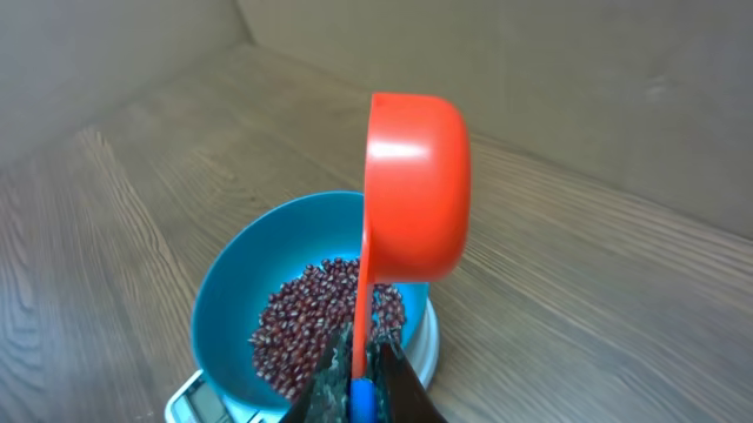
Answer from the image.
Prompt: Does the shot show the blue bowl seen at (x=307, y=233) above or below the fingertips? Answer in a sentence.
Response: In the shot, the blue bowl seen at (x=307, y=233) is above the fingertips.

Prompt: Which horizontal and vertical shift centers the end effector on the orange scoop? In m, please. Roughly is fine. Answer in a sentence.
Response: Correction is 0.01 metres to the right and 0.04 metres up.

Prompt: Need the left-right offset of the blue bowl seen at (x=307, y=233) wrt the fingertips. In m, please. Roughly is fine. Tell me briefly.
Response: Something like 0.06 metres to the left.

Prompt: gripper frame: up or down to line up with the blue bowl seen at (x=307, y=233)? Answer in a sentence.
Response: To aim directly at the blue bowl seen at (x=307, y=233), the end effector must shift, in its own frame, down.

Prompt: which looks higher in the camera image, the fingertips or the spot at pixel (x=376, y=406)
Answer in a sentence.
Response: The fingertips are higher in the camera image.

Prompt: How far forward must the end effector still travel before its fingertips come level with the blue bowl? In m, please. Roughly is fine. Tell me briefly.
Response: 0.22 metres from the fingertips.

